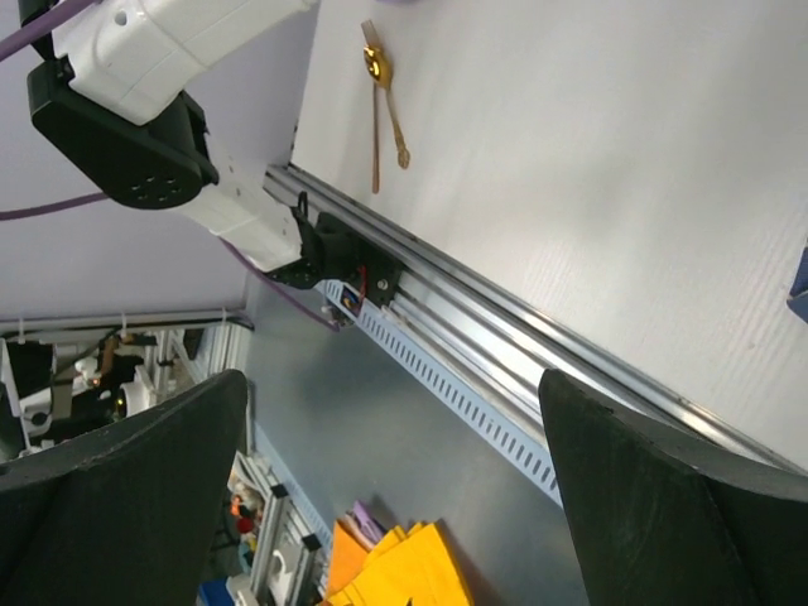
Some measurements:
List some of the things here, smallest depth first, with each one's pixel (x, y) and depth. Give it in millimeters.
1. dark blue cloth: [797, 301], 316 mm
2. yellow cloth: [415, 567], 595 mm
3. gold spoon: [379, 67], 611 mm
4. yellow cloth: [349, 556], 683 mm

